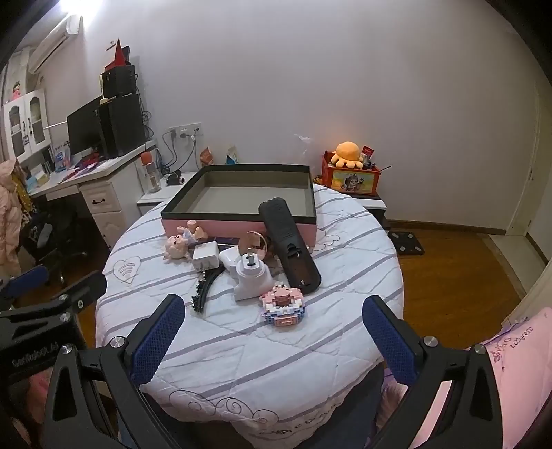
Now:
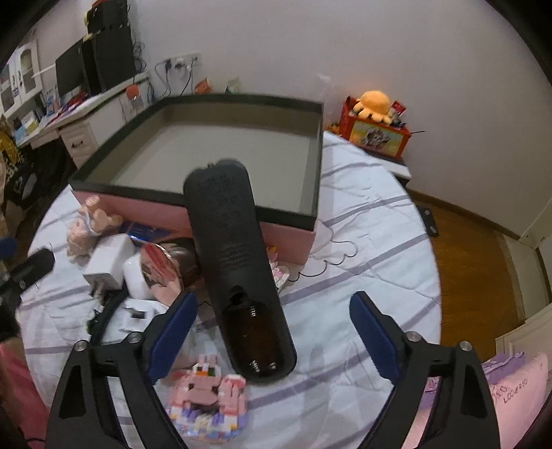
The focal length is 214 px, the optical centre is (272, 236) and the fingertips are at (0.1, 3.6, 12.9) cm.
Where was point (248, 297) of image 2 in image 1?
[296, 248]
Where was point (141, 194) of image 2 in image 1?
[221, 217]
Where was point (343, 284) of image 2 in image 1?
[335, 252]
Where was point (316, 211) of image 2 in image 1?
[316, 221]
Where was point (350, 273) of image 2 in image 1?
[338, 247]
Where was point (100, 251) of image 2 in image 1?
[199, 250]
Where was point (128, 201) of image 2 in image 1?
[212, 222]
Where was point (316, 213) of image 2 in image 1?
[316, 221]
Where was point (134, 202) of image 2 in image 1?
[216, 222]
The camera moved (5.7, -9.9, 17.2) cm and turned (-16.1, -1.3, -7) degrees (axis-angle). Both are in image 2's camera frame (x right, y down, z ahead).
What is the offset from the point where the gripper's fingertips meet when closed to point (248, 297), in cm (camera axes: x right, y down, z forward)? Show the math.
In image 1: (296, 248)
Lens distortion: small
Without the rotation = (296, 248) rotated by (16.1, 1.3, 7) degrees = (304, 190)
Shift in y = 190 - 297 = -107 px
Pixels from centre = 190 - 236 = -46 px
Depth = (focal length * move down - pixels from centre * move ahead) / shift = (214 * (-9.9) - (-46) * 17.2) / (-107) = (-2118.6 - (-791.2)) / (-107) = -1327.4 / (-107) = 12.4 cm
Right of the camera = (x - centre x) * depth / focal length = (248 - 272) * 12.4 / 214 = -1.4 cm
Down from the camera = (y - centre y) * depth / focal length = (297 - 236) * 12.4 / 214 = 3.5 cm
Offset = (right, down, depth) - fingertips = (-1.4, 3.5, 12.4) - (0.1, 3.6, 12.9) = (-1.5, -0.1, -0.5) cm
Is that point where the fingertips would close? yes
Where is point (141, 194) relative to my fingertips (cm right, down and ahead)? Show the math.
In image 1: (221, 217)
Lens distortion: too large to triangulate
Depth by eye ~ 15.3 cm
Right of the camera ~ -10.9 cm
Down from the camera ~ -3.6 cm
Offset = (right, down, depth) - fingertips = (-10.9, -3.6, 15.3) - (0.1, 3.6, 12.9) = (-11.0, -7.2, 2.4) cm
Is that point where the fingertips would close? no
